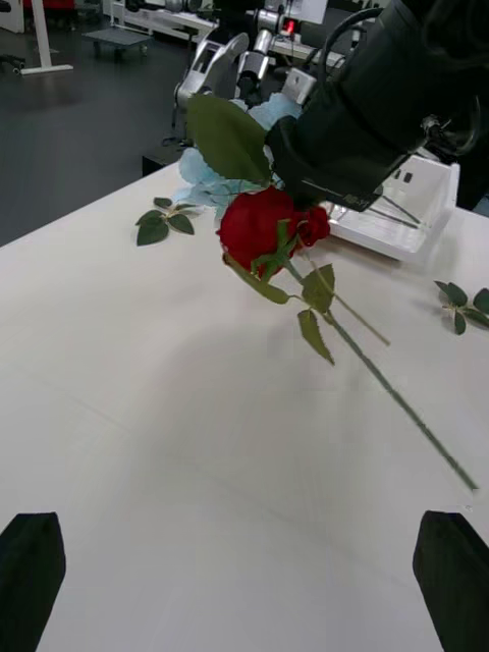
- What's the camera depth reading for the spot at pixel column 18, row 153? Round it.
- 2.56 meters
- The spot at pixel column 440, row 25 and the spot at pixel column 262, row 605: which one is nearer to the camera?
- the spot at pixel column 440, row 25
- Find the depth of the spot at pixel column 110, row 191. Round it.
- 2.39 meters
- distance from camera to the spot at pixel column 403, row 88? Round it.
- 0.26 meters
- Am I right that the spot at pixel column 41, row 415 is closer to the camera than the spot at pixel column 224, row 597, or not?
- no
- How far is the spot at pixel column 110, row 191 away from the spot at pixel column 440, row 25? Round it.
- 2.43 meters
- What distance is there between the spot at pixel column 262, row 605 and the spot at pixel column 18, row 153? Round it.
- 3.00 meters
